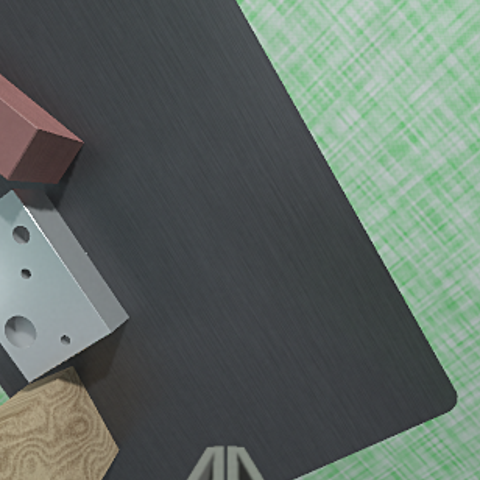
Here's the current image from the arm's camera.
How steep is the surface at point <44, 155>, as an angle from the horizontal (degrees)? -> Approx. 90 deg.
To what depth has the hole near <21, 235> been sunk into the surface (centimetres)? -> Approx. 1cm.
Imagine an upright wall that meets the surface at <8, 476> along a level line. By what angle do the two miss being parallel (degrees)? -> Approx. 0 deg.
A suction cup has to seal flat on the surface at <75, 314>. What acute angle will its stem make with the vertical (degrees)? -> Approx. 0 deg.
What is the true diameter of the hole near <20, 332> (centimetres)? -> Approx. 3cm.
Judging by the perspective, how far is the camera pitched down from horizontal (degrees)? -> Approx. 83 deg.
